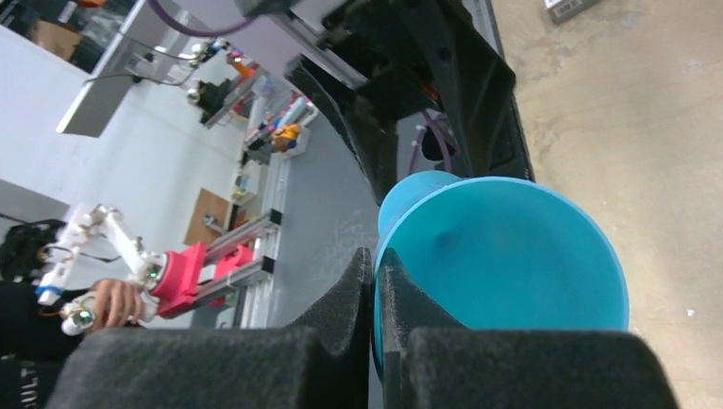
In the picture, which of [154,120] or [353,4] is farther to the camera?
[154,120]

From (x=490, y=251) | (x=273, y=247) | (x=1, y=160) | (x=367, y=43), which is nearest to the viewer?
(x=490, y=251)

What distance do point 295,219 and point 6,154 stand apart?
211.7 cm

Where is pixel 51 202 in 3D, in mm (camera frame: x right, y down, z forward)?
(-1621, -9, 2199)

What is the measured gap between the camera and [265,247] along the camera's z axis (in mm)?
845

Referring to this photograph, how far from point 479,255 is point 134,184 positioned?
276.2 cm

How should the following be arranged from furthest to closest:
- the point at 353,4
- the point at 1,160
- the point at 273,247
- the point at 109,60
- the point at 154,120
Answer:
1. the point at 154,120
2. the point at 1,160
3. the point at 109,60
4. the point at 273,247
5. the point at 353,4

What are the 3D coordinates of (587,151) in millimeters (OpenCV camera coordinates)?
(252, -59, 444)

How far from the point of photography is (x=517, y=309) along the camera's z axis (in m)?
0.155

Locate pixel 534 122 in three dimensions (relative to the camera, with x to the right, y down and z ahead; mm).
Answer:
(220, -104, 511)

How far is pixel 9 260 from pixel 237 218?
1215 mm

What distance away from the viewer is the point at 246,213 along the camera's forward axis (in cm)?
278.9

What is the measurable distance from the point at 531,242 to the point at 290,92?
3.636 feet

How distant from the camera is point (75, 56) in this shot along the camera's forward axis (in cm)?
266.8

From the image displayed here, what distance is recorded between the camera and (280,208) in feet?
2.858

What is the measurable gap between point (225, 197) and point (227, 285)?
226.5 cm

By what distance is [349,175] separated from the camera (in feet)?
2.425

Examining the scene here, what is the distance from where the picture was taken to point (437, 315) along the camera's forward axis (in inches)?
3.32

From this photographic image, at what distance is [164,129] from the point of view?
2820mm

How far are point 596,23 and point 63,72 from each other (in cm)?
287.4

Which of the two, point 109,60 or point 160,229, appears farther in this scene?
point 160,229

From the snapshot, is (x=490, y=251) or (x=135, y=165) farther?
(x=135, y=165)

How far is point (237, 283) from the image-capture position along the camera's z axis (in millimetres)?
829
